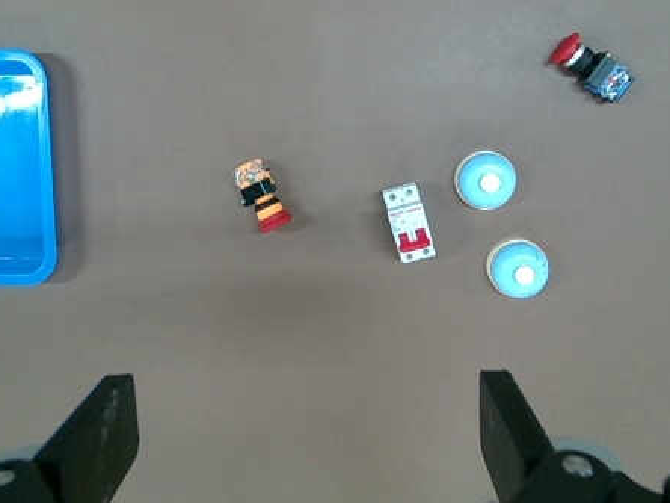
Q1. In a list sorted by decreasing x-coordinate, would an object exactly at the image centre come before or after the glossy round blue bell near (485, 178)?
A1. after

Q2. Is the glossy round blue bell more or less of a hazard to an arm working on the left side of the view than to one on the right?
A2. less

